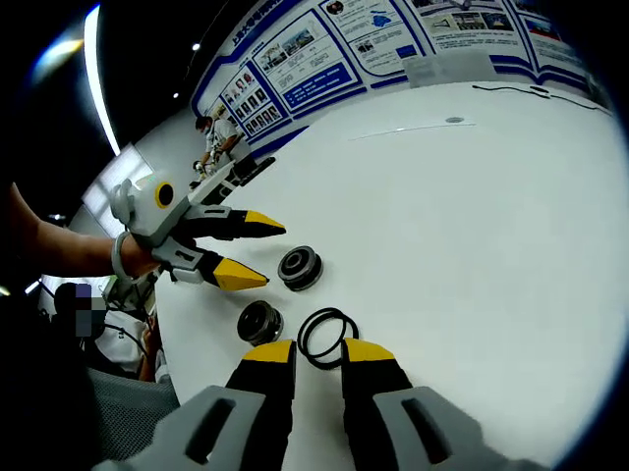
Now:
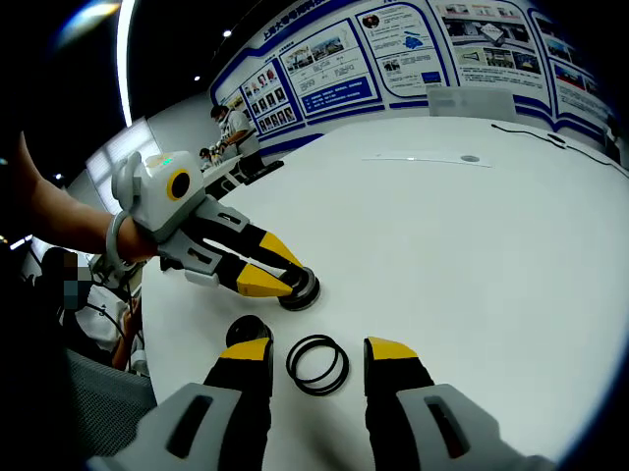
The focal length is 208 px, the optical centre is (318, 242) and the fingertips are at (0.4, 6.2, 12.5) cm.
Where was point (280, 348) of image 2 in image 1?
[290, 328]
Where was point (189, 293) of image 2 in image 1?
[198, 296]
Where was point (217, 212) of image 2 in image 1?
[203, 210]
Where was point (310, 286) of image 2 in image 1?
[311, 263]
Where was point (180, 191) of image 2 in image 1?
[166, 200]
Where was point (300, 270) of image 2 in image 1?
[300, 250]
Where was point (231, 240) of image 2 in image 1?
[219, 230]
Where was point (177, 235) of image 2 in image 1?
[167, 241]
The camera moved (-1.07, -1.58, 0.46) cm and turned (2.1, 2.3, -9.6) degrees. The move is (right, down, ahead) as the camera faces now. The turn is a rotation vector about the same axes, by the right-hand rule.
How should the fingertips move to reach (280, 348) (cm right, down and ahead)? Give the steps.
Same point in image 1: (290, 328)
Lens distortion: too large to triangulate
Depth ≈ 16.0 cm
Right of the camera ≈ -3.3 cm
Down from the camera ≈ 9.2 cm
Offset = (right, down, depth) - fingertips = (-3.3, 9.2, 16.0) - (0.4, 6.2, 12.5) = (-3.7, 3.0, 3.5) cm
Would closing now pinch that exact spot? no
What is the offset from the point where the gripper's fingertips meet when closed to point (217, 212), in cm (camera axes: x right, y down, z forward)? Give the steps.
Same point in image 1: (203, 210)
Lens distortion: too large to triangulate
Depth ≈ 19.2 cm
Right of the camera ≈ -10.2 cm
Down from the camera ≈ -3.0 cm
Offset = (right, down, depth) - fingertips = (-10.2, -3.0, 19.2) - (0.4, 6.2, 12.5) = (-10.6, -9.2, 6.7) cm
Would closing now pinch that exact spot? no
